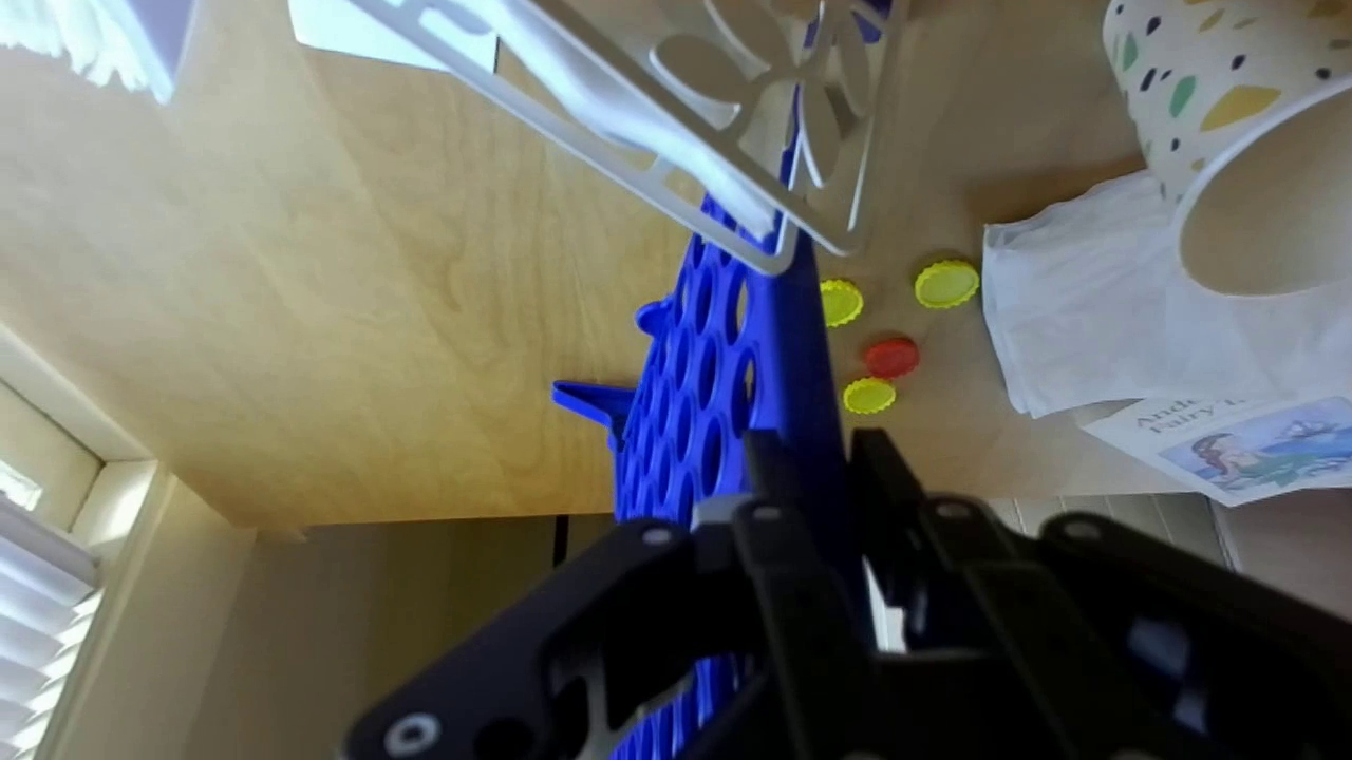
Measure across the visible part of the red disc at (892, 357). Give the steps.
True size ≈ 3.1 cm
Endpoints: (867, 366), (918, 349)
Size in the image = √((918 - 867)² + (366 - 349)²) = 54 px
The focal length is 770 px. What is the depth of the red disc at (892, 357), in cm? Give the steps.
Distance from the camera = focal length × true size / size in the image = 770 × 3.1 / 54 = 44.2 cm
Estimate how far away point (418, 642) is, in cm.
112.7
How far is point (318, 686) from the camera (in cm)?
84.0
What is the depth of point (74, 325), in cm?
43.1
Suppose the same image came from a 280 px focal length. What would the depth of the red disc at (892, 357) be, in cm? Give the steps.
Distance from the camera = focal length × true size / size in the image = 280 × 3.1 / 54 = 16.1 cm
